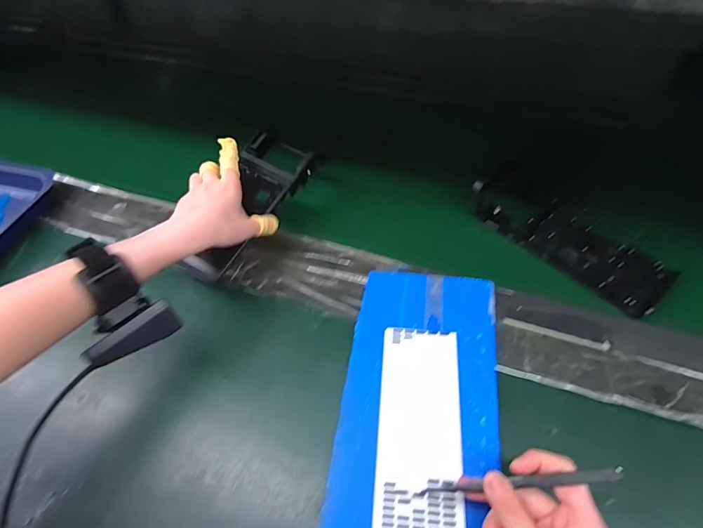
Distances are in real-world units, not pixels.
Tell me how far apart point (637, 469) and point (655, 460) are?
0.065 feet

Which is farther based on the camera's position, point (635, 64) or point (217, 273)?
point (635, 64)

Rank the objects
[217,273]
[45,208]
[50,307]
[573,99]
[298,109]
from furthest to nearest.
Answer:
[298,109] > [573,99] > [45,208] > [217,273] > [50,307]

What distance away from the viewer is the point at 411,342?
368 mm

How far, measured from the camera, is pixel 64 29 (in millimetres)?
1349

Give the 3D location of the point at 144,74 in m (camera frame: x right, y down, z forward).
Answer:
(-0.848, -0.776, 1.609)

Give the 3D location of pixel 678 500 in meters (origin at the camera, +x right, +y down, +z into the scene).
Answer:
(0.239, 0.173, 0.286)

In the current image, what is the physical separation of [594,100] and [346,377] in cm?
59.4

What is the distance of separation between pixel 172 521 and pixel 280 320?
0.183 m

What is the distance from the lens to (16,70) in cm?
130.9

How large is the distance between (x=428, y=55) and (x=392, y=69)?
0.085 meters

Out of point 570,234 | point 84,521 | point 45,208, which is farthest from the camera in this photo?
point 45,208

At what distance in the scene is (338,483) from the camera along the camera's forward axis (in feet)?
0.994

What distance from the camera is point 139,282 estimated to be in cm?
31.6

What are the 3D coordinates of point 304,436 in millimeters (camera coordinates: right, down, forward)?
(-40, 144, 328)

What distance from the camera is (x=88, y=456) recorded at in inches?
13.24

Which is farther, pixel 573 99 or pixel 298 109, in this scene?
pixel 298 109

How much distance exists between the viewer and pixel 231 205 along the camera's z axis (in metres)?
0.375

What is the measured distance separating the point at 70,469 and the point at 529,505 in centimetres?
36.1

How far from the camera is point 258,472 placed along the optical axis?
0.315 meters

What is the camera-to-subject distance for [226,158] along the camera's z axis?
1.333 feet

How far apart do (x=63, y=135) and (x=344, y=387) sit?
1.504m

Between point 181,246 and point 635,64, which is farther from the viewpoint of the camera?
point 635,64
